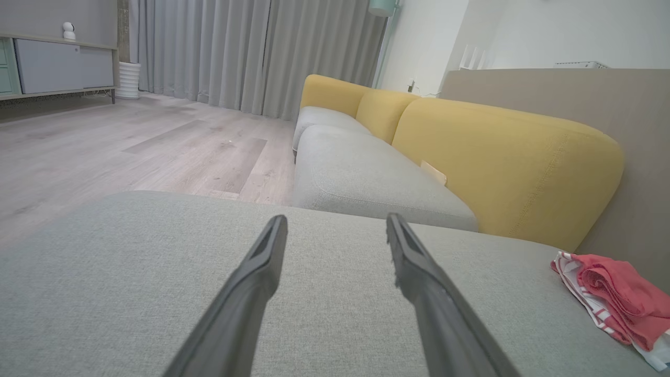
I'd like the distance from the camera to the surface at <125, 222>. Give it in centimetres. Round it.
I'd say 34 centimetres.
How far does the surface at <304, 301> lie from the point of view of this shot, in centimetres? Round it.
Estimated at 28 centimetres.
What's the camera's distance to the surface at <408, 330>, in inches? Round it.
Depth: 11 inches.
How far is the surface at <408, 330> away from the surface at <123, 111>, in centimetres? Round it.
That's roughly 291 centimetres.
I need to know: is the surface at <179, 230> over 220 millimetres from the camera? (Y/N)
Y.
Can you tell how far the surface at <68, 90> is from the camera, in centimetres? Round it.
180 centimetres from the camera.
